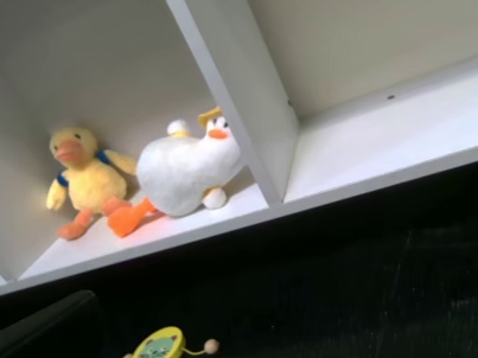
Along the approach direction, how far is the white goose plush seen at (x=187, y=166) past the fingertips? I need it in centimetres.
~23.9 centimetres
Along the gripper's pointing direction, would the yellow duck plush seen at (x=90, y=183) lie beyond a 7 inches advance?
yes
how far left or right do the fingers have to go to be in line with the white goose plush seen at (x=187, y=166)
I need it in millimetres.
left 93 millimetres
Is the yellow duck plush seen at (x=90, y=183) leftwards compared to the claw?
yes
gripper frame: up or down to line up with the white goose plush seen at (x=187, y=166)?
down
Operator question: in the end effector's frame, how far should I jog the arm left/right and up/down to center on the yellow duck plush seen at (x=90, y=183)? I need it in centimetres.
left 23.4 centimetres and down 13.6 centimetres
